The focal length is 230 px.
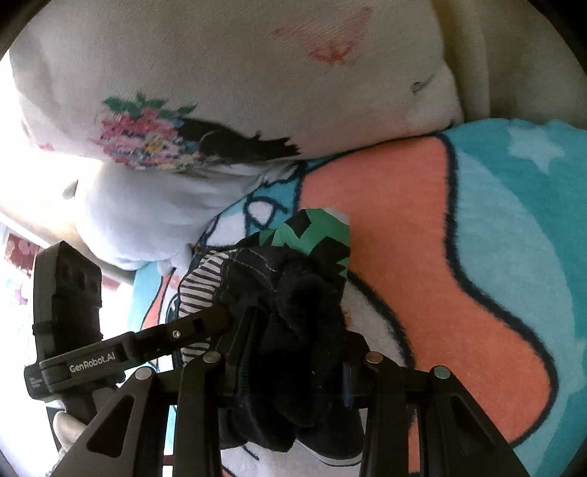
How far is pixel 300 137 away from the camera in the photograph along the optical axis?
14.1 cm

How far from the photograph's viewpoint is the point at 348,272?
0.518 feet

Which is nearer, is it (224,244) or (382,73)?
(382,73)

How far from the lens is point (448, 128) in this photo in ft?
0.47

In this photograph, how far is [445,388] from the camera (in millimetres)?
53

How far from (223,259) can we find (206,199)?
0.11 meters

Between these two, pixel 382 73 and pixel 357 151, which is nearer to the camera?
pixel 382 73

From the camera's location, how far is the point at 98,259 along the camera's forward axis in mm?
399

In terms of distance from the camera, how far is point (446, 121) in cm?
13.9

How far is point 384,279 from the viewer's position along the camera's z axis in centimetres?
14.2

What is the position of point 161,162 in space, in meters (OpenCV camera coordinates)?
(-0.107, -0.064, 0.160)

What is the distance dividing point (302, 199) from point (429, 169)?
0.368 feet

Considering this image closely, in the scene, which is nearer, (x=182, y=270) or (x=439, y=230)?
(x=439, y=230)

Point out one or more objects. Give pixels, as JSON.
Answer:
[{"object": "bed", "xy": [501, 275]}]

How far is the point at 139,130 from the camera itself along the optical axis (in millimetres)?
105

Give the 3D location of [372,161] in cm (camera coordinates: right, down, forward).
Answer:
(6.5, -6.4, 17.5)

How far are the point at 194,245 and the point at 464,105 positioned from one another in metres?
0.35

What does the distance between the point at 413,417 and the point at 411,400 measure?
64mm
